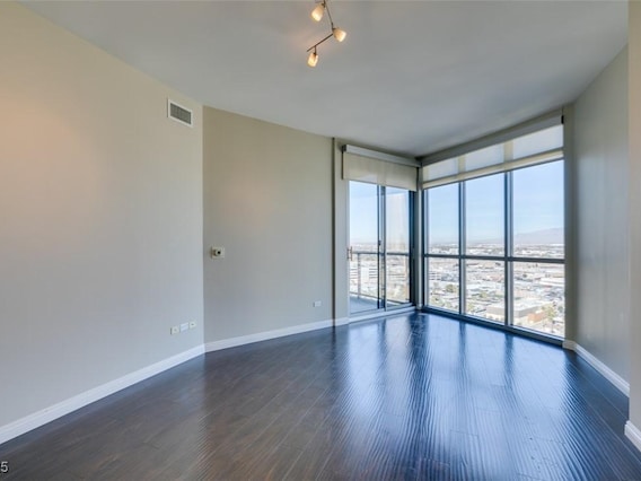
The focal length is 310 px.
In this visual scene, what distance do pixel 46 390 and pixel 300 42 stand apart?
335 centimetres

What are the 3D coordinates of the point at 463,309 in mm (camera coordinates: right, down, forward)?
(2476, 1214, 5500)

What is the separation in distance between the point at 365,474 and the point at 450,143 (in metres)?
5.01

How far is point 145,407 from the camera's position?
8.12 feet

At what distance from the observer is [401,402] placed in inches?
103

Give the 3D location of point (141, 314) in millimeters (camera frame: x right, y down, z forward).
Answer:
(-1773, 730, 2945)

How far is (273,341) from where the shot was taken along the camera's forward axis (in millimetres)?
4194

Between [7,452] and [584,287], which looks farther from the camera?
[584,287]

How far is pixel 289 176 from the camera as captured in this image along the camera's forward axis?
4.52 meters

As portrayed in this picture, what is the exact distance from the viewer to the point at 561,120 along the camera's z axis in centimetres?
394

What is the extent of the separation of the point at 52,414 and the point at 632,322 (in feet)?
13.7

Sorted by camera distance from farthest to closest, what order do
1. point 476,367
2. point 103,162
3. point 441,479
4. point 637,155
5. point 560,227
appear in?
point 560,227, point 476,367, point 103,162, point 637,155, point 441,479

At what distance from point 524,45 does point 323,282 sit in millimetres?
3619

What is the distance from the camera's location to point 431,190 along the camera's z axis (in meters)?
6.06

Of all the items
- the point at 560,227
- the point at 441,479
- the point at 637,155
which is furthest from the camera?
the point at 560,227

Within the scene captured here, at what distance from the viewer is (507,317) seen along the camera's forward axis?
15.7 feet

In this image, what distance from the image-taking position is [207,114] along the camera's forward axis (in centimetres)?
373

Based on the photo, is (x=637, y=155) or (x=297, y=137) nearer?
(x=637, y=155)

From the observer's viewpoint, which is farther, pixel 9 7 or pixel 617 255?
pixel 617 255

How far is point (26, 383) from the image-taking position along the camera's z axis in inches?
82.2

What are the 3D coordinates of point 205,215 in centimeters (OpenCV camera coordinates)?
(-144, -32, 375)

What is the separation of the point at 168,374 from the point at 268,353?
3.66 feet

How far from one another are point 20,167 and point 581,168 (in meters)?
5.36
